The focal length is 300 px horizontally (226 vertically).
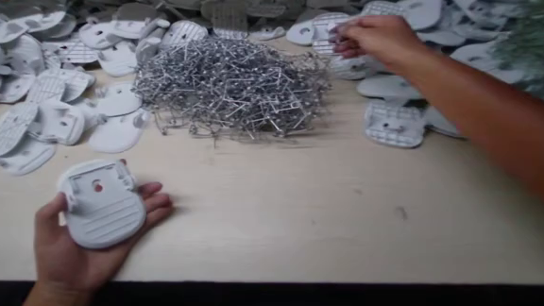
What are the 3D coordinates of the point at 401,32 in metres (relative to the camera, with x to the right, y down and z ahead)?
(0.167, -0.206, 0.386)

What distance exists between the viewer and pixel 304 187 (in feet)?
1.536

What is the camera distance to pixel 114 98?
531 mm

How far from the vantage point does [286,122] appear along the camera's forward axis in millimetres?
469

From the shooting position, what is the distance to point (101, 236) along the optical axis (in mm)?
356

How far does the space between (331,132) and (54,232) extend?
0.404 m

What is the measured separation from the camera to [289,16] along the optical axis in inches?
28.07

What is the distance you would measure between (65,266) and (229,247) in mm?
183

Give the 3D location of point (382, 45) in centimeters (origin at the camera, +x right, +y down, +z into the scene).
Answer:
(14.1, -18.0, 38.2)

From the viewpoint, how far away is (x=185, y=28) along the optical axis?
55.9 cm

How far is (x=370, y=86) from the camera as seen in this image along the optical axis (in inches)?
22.06

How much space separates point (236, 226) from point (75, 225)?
0.193m

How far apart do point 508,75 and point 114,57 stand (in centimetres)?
69.9

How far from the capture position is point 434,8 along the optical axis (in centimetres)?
55.9

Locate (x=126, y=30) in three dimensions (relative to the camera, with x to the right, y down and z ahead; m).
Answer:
(-0.299, -0.330, 0.522)

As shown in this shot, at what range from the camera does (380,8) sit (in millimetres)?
568
